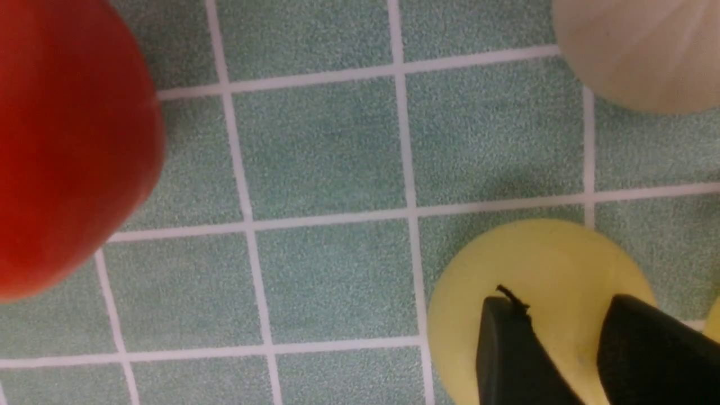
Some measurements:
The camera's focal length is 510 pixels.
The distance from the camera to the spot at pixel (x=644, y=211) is 14 cm.
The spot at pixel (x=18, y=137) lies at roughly 8 cm from the camera.
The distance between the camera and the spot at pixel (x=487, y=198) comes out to 14 cm.
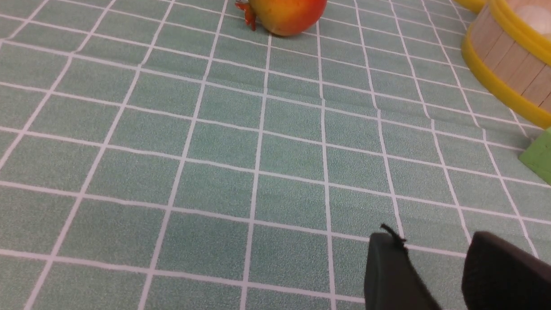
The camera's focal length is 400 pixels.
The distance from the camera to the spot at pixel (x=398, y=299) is 8 cm.
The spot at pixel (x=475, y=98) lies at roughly 40 cm from the camera.
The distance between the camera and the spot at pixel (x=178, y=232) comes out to 23 cm.
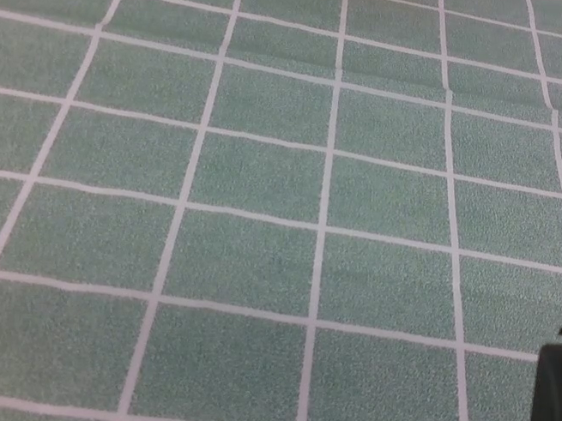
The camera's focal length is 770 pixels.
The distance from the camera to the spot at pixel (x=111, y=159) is 28 cm.
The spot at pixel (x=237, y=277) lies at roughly 25 cm from the camera.
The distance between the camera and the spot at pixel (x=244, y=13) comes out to 35 cm.
